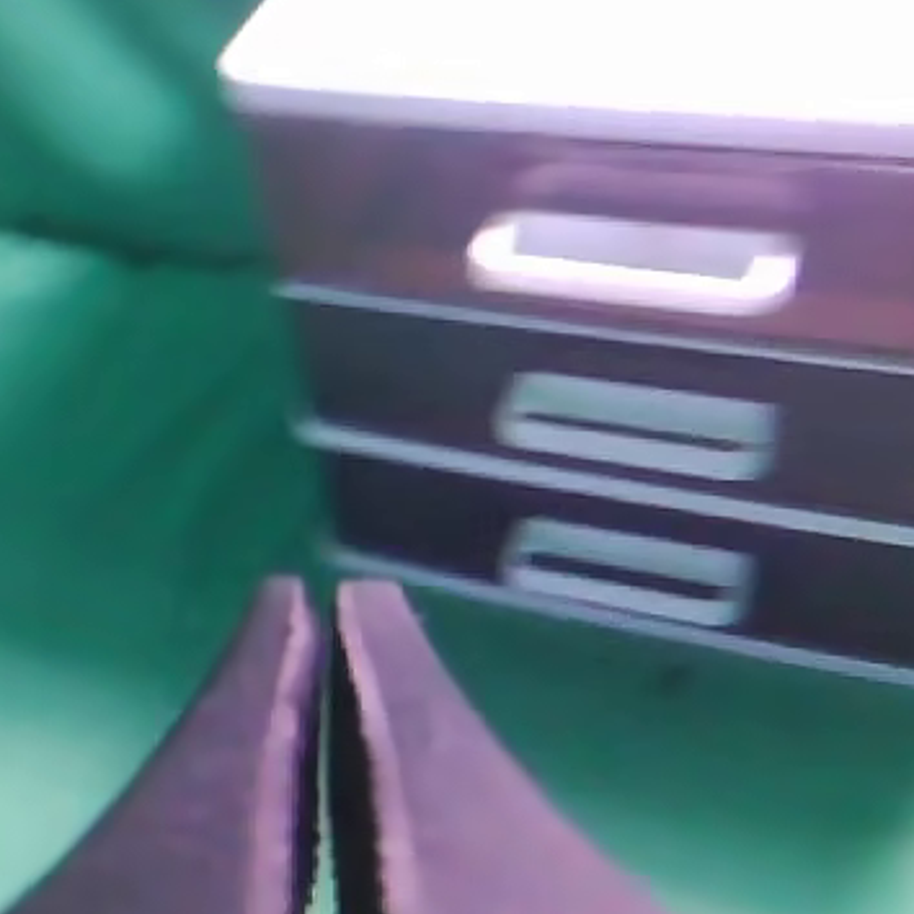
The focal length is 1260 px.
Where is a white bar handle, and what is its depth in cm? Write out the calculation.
Position in the image: (631, 259)
Opposite edges: (468, 248), (797, 278)
Span in the image = √((797 - 468)² + (278 - 248)²) = 330 px
Actual span ≈ 11.4 cm
Depth = focal length · actual span / span in the image = 1260 · 11.4 / 330 = 43.5 cm
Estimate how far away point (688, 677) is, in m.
0.581
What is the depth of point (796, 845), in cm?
51.4
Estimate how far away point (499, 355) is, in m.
0.516
